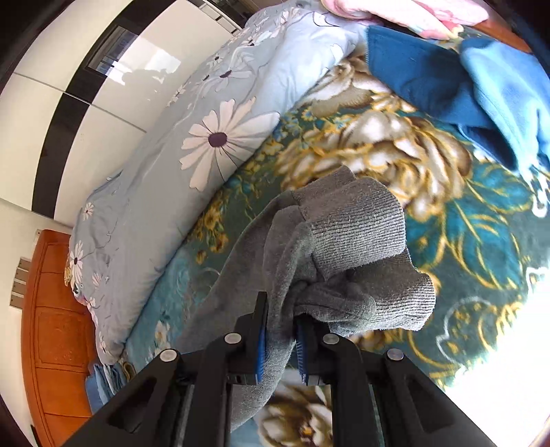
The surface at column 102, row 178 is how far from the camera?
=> 1.163 meters
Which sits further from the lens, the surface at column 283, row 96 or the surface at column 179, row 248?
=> the surface at column 179, row 248
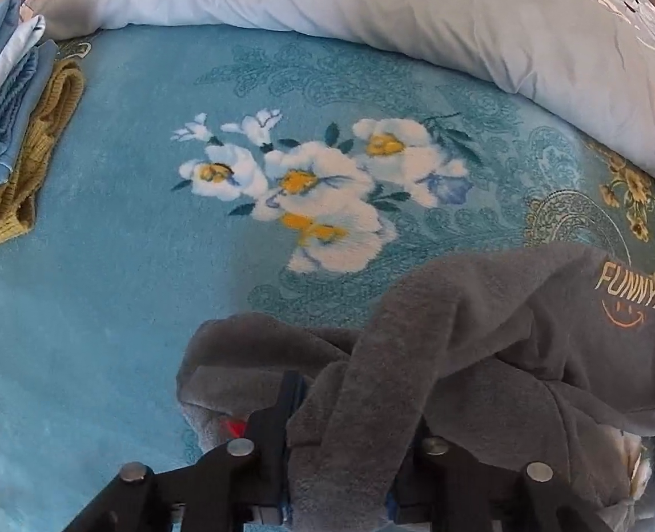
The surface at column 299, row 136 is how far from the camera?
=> 0.265 meters
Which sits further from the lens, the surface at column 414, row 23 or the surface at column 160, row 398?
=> the surface at column 414, row 23
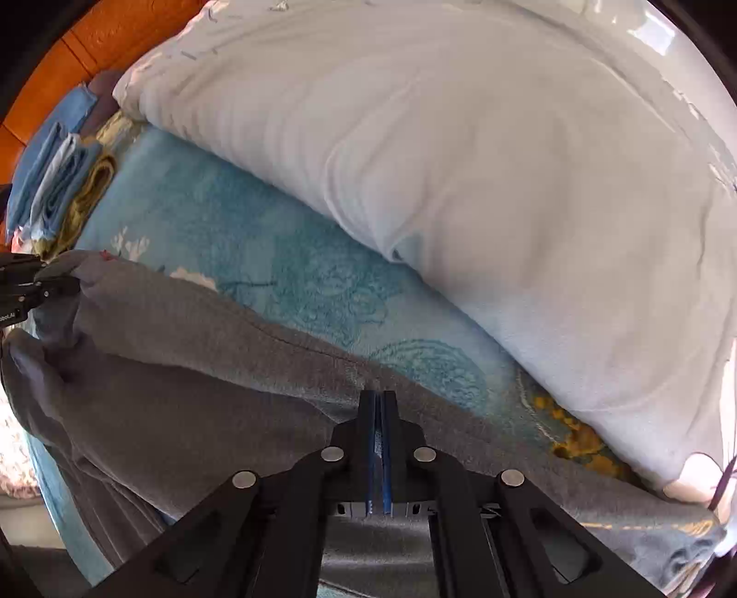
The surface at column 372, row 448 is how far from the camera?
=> 0.081 meters
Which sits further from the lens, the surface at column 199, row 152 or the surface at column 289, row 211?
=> the surface at column 199, row 152
